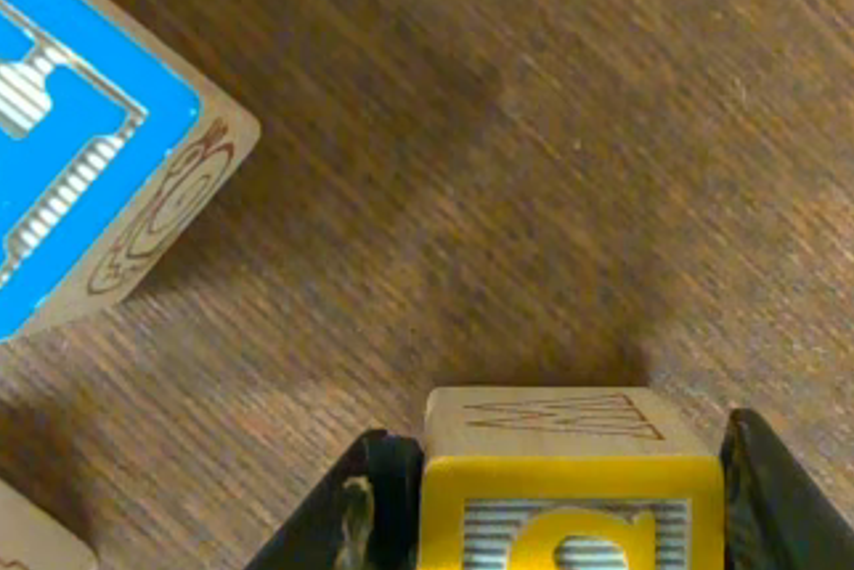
the different yellow cube at 571,486 sideways distance from gripper - Right: 0.004 m
